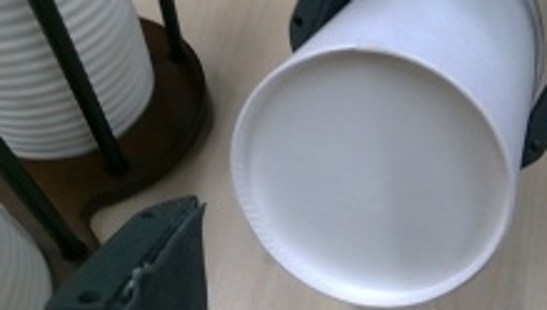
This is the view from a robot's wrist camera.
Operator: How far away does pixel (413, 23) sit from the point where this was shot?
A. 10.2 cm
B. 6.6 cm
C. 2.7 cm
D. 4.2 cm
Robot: A
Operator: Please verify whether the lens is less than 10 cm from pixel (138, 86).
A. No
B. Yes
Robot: A
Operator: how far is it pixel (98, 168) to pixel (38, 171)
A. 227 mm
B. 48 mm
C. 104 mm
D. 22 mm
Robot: D
